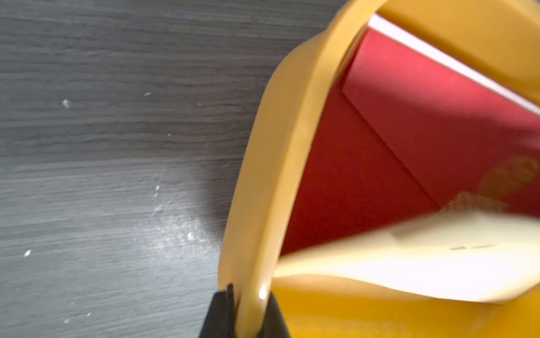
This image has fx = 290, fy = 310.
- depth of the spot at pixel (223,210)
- It's 16.5 centimeters away.
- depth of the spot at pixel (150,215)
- It's 14.8 centimeters away.
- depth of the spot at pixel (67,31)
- It's 11.3 centimeters away.
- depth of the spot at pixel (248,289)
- It's 7.1 centimeters away.
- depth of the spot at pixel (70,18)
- It's 11.2 centimeters away.
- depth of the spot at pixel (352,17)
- It's 7.2 centimeters away.
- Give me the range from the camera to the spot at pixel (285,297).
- Maybe 15.4 centimeters.
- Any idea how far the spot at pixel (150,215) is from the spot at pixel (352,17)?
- Straight line: 12.8 centimeters.
